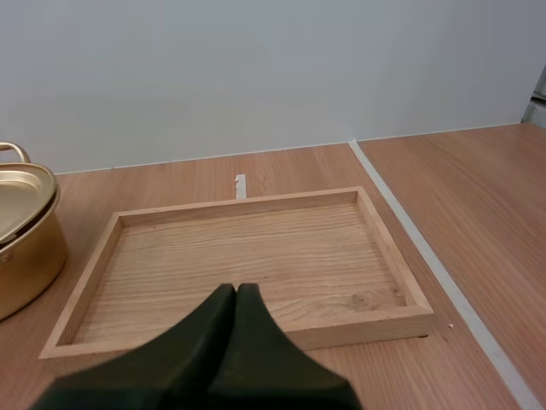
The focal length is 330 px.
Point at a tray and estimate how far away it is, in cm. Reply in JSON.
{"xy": [247, 256], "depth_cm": 29.5}
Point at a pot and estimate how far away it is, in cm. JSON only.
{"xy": [21, 243], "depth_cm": 24.7}
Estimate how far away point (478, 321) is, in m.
0.235
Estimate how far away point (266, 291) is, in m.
0.262
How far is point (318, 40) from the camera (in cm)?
39.1
